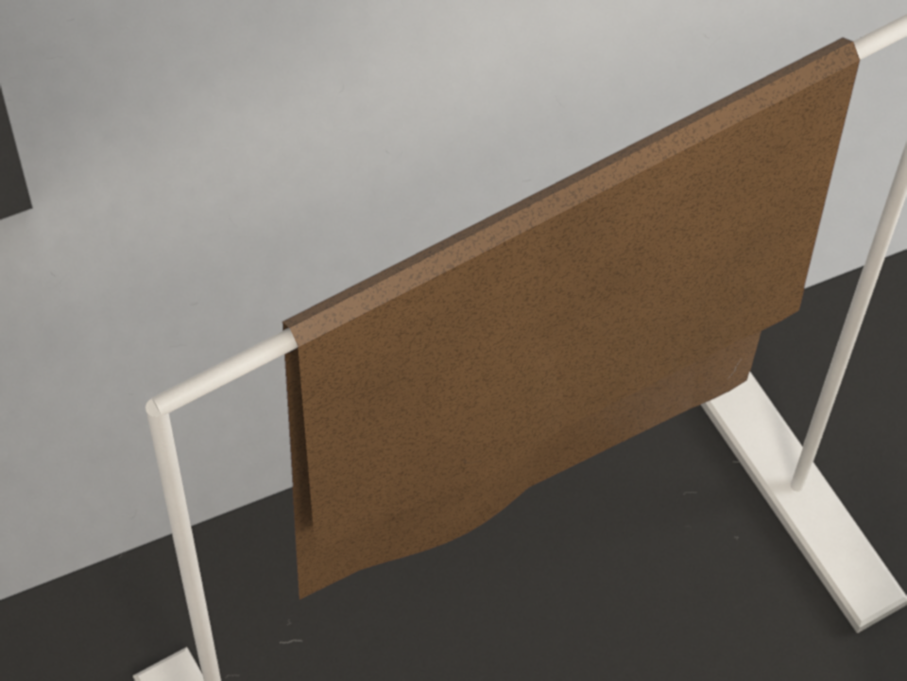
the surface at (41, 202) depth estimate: 2.12 m.
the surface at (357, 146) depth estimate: 2.15 m.
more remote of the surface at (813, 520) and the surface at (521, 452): The surface at (813, 520).
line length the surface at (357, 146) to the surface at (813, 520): 0.89 m.
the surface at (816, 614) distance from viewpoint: 1.33 m.
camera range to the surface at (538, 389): 1.01 m.
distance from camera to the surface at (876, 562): 1.33 m.
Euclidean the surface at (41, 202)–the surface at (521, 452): 1.14 m.
